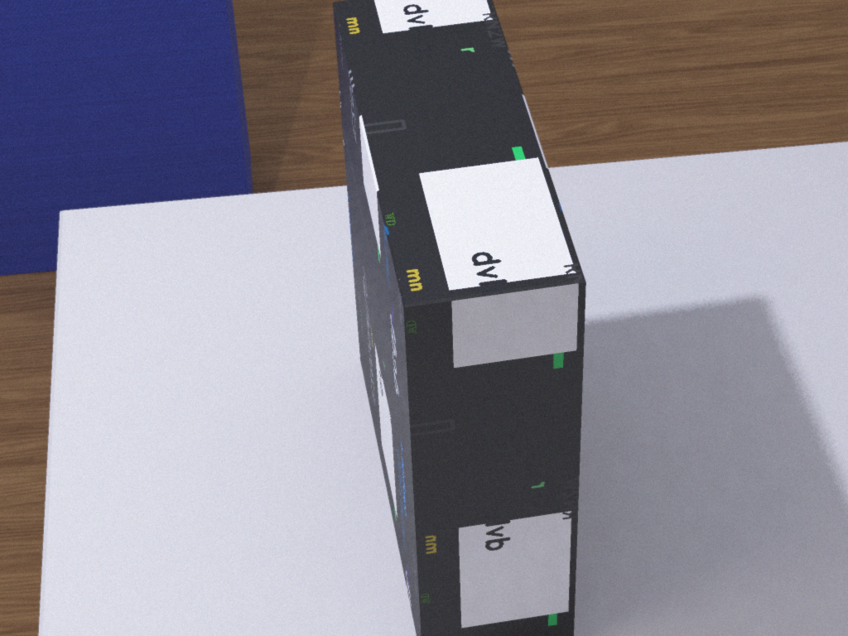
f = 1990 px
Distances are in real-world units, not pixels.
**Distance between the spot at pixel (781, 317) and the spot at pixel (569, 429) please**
It comes to 23.9 cm.

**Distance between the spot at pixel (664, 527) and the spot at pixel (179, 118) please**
It comes to 137.0 cm.

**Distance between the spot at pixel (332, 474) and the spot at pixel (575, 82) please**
It comes to 167.1 cm.

